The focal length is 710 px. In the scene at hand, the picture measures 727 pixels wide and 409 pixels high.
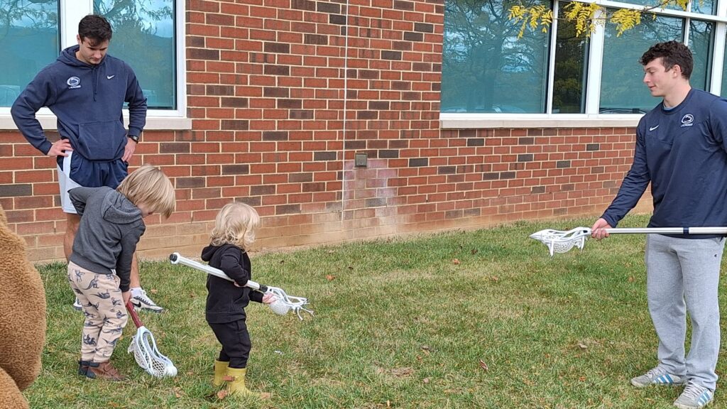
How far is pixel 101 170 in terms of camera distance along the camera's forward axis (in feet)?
16.6

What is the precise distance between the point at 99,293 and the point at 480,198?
6049 millimetres

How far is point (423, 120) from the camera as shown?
328 inches

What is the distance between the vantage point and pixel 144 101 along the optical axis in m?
5.52

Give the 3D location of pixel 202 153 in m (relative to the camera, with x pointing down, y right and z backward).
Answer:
(-0.50, -1.56, -6.89)

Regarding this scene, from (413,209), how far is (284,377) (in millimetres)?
4580

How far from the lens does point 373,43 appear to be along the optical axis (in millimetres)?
7840

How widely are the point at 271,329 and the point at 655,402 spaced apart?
2.47m

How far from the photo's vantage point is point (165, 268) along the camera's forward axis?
6387 mm

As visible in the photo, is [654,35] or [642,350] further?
[654,35]

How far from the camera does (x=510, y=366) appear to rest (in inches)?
173

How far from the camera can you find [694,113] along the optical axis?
383 centimetres

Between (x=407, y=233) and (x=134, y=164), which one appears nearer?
(x=134, y=164)

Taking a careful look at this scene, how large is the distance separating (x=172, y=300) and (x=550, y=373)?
9.37ft

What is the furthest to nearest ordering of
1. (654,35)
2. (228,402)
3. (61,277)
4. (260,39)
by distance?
(654,35), (260,39), (61,277), (228,402)

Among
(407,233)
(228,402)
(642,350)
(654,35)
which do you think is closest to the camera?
(228,402)

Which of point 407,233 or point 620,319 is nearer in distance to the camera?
point 620,319

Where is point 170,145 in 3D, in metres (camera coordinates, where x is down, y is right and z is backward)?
(-0.56, -1.82, -6.68)

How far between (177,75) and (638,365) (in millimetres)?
4786

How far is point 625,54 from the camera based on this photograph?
10.2 meters

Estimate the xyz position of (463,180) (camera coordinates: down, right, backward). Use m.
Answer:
(-0.30, 1.24, -8.84)

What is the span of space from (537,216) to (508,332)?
488cm

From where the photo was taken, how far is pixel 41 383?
3.85 m
